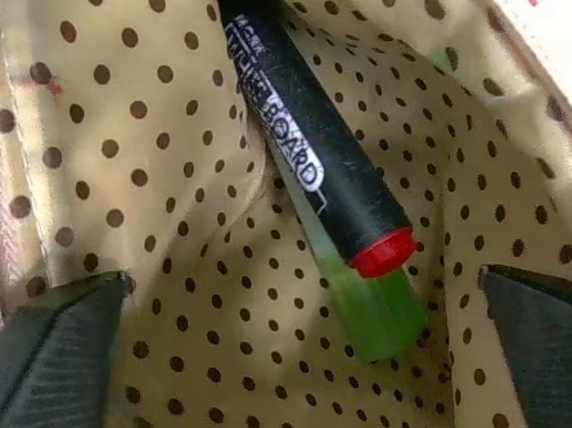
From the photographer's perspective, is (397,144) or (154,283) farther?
(397,144)

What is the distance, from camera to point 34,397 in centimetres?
6.2

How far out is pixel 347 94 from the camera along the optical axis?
164 millimetres

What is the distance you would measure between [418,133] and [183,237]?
79 millimetres

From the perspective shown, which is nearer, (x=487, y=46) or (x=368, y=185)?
(x=487, y=46)

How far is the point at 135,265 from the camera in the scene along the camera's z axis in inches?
4.06

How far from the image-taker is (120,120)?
0.319 ft

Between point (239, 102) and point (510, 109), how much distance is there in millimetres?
77

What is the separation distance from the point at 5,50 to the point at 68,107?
1.3cm

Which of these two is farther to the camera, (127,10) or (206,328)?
(206,328)

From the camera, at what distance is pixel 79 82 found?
3.55 inches

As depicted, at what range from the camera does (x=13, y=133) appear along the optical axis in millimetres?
82

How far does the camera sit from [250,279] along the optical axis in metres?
0.146

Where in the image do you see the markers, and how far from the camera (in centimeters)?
(323,193), 13.0 centimeters

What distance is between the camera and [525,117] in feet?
0.248

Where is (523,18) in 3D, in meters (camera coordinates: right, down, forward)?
(0.032, -0.026, 0.069)

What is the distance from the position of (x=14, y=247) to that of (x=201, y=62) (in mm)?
55

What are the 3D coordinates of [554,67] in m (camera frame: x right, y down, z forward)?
(0.036, -0.020, 0.070)
